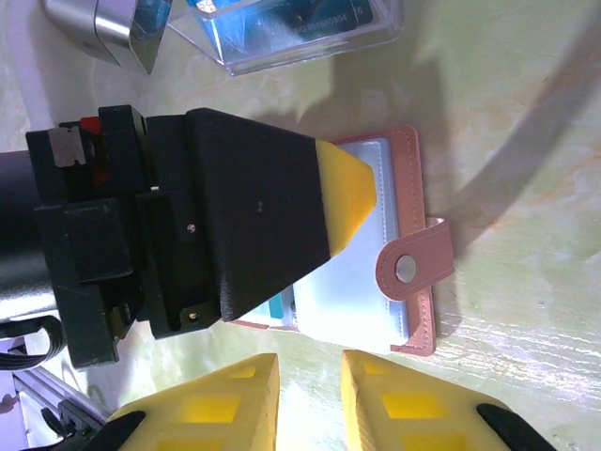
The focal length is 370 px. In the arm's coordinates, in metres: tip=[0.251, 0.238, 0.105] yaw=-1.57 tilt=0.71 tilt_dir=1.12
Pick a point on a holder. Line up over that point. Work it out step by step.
Holder: pixel (362, 283)
Spot straight below the gripper: (429, 282)
Offset right in the image ≈ -0.029 m
Offset up in the image ≈ -0.003 m
Image right, in the arm's axes = (cos(yaw), sin(yaw)) = (cos(-1.57), sin(-1.57)) = (0.001, -1.000)
Image up, in the arm's axes = (-sin(yaw), cos(yaw)) = (1.000, 0.001)
Move = offset right · image right + offset up · image up = -0.029 · (0.001, -1.000) + (-0.003) · (1.000, 0.001) = (-0.003, 0.029) m
Target = tip + move = (0.251, 0.238) + (-0.003, 0.029) = (0.248, 0.267) m
Length of the move = √((-0.003)² + 0.029²) = 0.029 m
Lined up before the move (within 0.02 m)? 0.029 ≥ 0.02, so no
